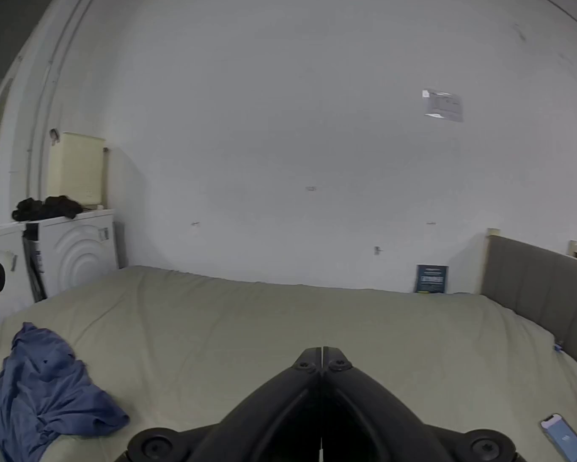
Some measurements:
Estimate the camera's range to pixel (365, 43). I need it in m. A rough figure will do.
1.01 m
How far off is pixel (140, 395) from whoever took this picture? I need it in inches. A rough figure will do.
15 in
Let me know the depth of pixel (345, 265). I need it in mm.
1166 mm
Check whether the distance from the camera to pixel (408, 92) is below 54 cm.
no
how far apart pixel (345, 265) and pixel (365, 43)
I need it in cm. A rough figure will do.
122 cm
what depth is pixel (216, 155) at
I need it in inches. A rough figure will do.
49 in
